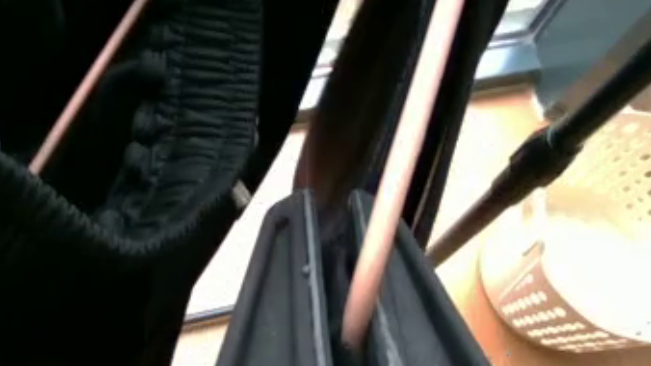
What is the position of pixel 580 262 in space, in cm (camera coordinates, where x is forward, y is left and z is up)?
(127.4, -50.9, -16.2)

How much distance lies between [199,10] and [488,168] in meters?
1.20

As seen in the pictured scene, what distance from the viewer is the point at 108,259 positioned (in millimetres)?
153

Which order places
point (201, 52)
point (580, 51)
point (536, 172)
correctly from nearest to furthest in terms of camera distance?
point (201, 52), point (536, 172), point (580, 51)

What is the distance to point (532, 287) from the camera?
1.01m

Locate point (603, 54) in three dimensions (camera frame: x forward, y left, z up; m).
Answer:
(1.212, -0.513, 0.235)

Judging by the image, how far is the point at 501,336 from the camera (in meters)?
1.24

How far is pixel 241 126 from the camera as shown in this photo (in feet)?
0.72

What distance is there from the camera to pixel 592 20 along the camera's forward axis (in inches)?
48.15

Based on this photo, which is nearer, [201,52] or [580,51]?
[201,52]

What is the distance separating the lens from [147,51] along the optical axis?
0.749 feet

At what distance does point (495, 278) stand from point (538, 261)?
24.7 centimetres

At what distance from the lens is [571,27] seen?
1.29m

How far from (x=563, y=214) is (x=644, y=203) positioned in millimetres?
147

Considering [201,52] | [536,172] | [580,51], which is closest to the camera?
[201,52]

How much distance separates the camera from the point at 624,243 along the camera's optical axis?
129.2 cm

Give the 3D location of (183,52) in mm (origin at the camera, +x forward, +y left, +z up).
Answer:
(227, 52, 47)

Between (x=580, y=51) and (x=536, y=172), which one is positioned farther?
(x=580, y=51)

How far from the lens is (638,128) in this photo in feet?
3.64

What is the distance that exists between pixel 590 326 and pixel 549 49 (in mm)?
658

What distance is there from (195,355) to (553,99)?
3.027 ft
